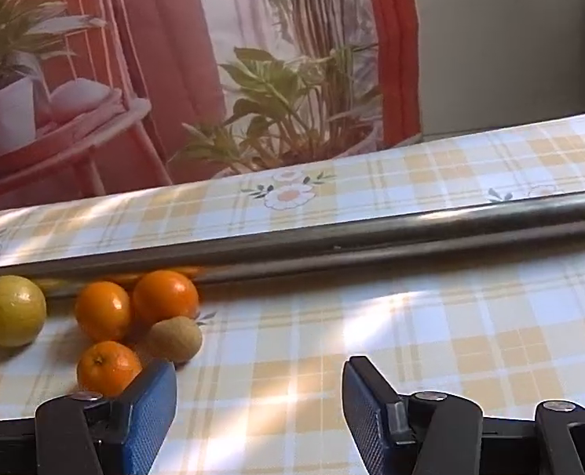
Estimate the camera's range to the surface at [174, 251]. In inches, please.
14.2
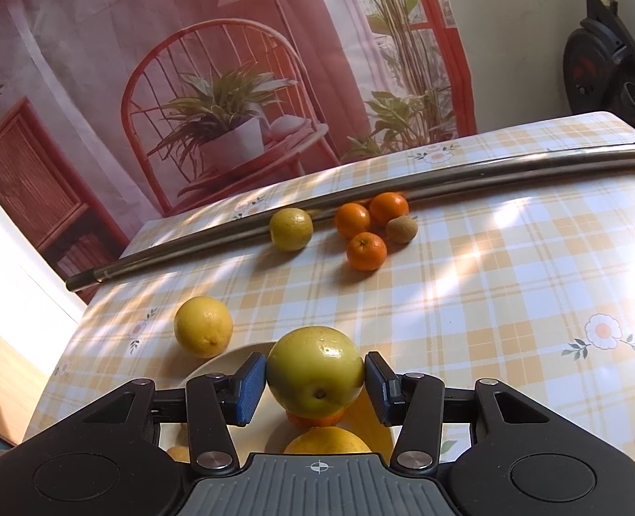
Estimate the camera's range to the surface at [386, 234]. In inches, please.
12.7
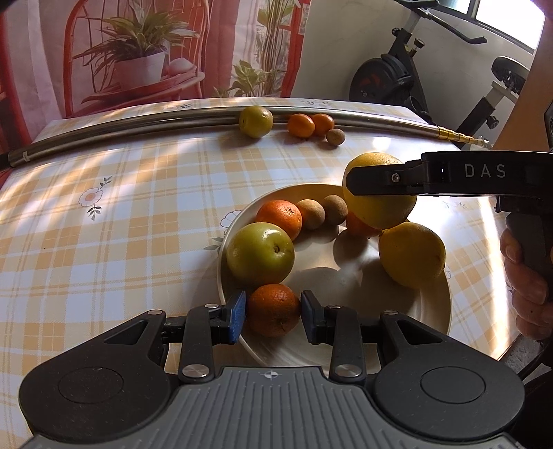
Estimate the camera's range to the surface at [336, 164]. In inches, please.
13.1
